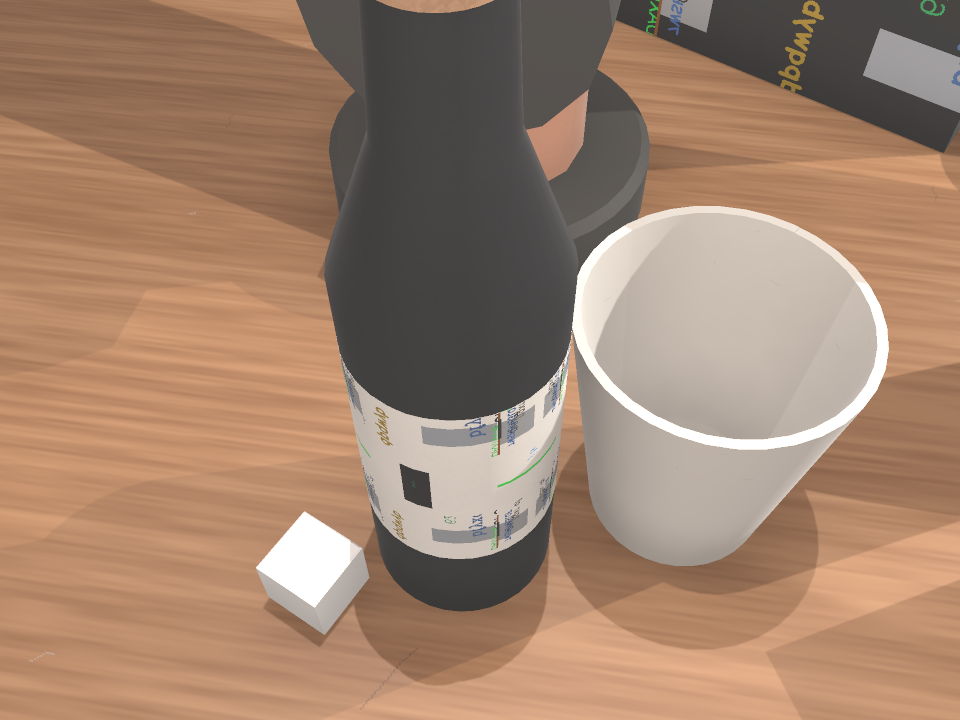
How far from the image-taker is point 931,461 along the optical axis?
355mm

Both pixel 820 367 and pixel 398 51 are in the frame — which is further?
pixel 820 367

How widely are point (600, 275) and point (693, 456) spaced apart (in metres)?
0.065

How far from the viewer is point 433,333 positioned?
20.8cm

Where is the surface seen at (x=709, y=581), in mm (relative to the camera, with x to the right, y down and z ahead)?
(77, 75, 328)

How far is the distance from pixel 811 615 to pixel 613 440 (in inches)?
4.08

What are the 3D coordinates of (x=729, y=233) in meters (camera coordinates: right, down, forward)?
(0.077, -0.039, 0.301)

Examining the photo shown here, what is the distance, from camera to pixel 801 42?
18.16 inches

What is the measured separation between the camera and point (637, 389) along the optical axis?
348mm

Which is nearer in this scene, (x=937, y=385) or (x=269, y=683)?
(x=269, y=683)

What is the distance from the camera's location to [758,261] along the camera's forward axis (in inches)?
11.98

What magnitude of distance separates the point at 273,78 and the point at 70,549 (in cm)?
26.3

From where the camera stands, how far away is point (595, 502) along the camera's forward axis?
0.336m

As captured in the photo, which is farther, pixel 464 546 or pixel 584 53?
pixel 584 53

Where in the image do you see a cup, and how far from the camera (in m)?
(715, 365), 0.340 m

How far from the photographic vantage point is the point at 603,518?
0.335 meters

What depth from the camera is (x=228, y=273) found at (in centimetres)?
41.3

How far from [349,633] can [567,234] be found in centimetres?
16.4
